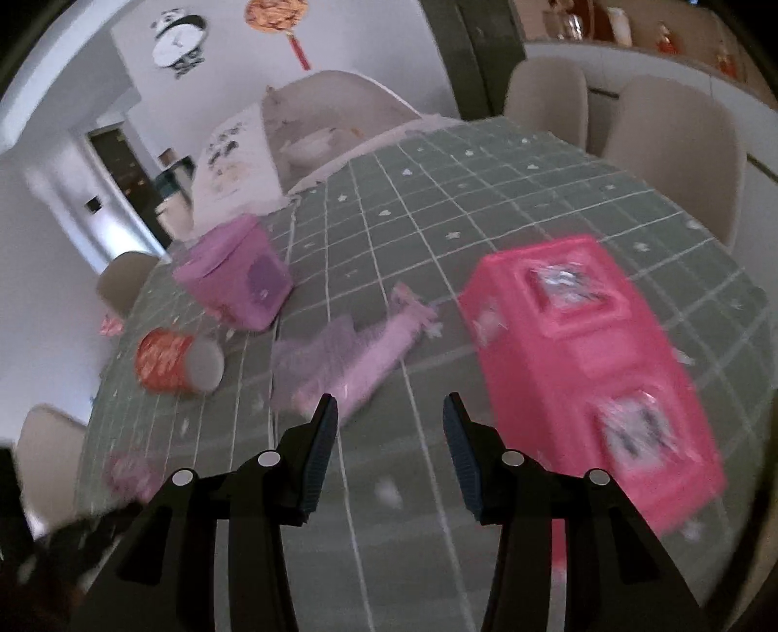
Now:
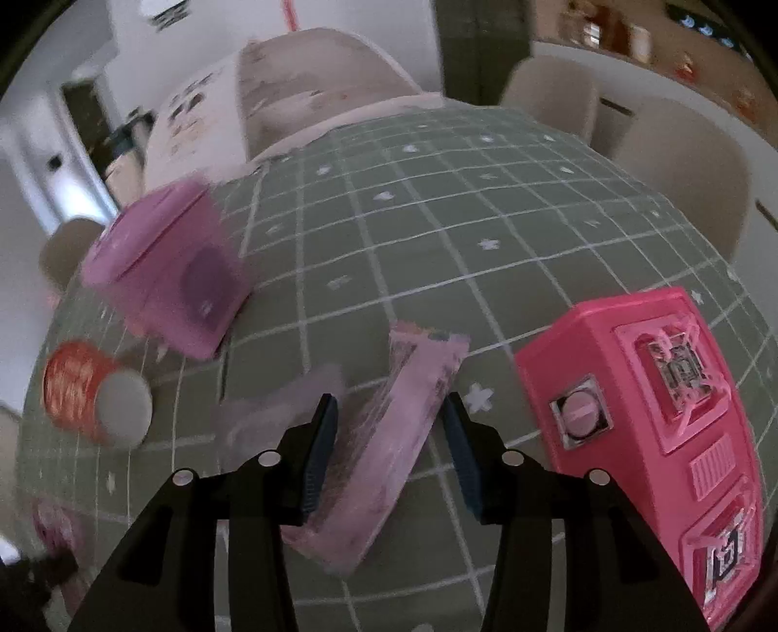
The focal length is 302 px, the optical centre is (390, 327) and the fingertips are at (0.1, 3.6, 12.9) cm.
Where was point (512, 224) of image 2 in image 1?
[472, 218]
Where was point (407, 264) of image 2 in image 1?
[396, 256]
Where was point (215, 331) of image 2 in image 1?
[270, 310]
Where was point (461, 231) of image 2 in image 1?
[434, 229]
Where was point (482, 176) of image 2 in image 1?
[459, 186]
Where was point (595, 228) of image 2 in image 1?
[544, 209]
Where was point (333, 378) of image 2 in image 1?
[346, 325]
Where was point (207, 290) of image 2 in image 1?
[264, 283]
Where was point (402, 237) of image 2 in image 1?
[393, 239]
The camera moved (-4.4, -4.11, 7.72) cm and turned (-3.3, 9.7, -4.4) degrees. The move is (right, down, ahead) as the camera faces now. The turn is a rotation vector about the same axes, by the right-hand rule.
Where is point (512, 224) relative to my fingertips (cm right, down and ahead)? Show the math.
Match in image 1: (472, 218)
Lens distortion: large, but it has little effect on this depth
Without the rotation = (472, 218) rotated by (3.3, -9.7, 4.4) degrees = (429, 207)
Disparity in x = 429 - 512 = -83 px
Pixels from centre = 429 - 390 = 39 px
Depth = (focal length * move right - pixels from centre * move ahead) / disparity = (302 * (-4.4) - 39 * 7.72) / (-83) = (-1328.8 - 301.08) / (-83) = -1629.88 / (-83) = 19.6 cm
Right of the camera: about 8.8 cm
Down from the camera: about -7.5 cm
From the fingertips = (right, down, depth) - fingertips = (8.8, -7.5, 19.6) - (0.1, 3.6, 12.9) = (8.7, -11.1, 6.7) cm
Between the fingers? no
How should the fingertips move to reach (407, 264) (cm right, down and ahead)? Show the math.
Match in image 1: (396, 256)
Lens distortion: small
Without the rotation = (396, 256) rotated by (3.3, -9.7, 4.4) degrees = (351, 235)
Disparity in x = 351 - 407 = -56 px
Pixels from centre = 351 - 390 = -39 px
Depth = (focal length * move right - pixels from centre * move ahead) / disparity = (302 * (-4.4) - (-39) * 7.72) / (-56) = (-1328.8 - (-301.08)) / (-56) = -1027.72 / (-56) = 18.4 cm
Right of the camera = (x - centre x) * depth / focal length = (407 - 390) * 18.4 / 302 = 1.0 cm
Down from the camera = (y - centre y) * depth / focal length = (264 - 327) * 18.4 / 302 = -3.8 cm
From the fingertips = (right, down, depth) - fingertips = (1.0, -3.8, 18.4) - (0.1, 3.6, 12.9) = (0.9, -7.4, 5.5) cm
Between the fingers? no
